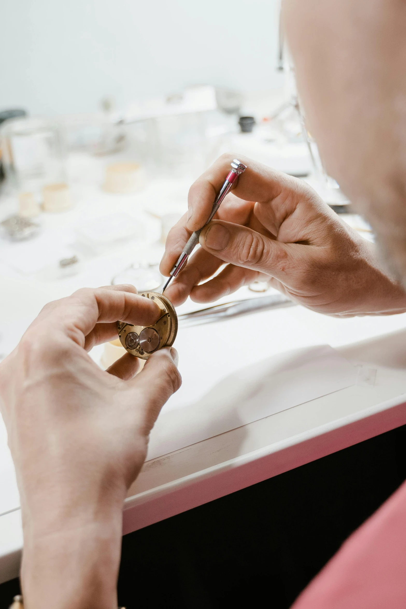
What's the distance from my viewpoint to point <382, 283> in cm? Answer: About 44.9 cm.
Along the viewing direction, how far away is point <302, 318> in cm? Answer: About 48.3 cm.
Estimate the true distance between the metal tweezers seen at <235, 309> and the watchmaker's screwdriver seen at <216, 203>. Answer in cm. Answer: The distance is about 9.8 cm.
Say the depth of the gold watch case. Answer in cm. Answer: I'd say 38.9 cm.
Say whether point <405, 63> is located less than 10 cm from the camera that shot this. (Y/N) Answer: N
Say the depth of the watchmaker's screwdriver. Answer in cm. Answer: 41.5 cm from the camera.
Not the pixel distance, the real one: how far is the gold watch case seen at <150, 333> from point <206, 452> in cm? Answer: Best guess: 7.7 cm.
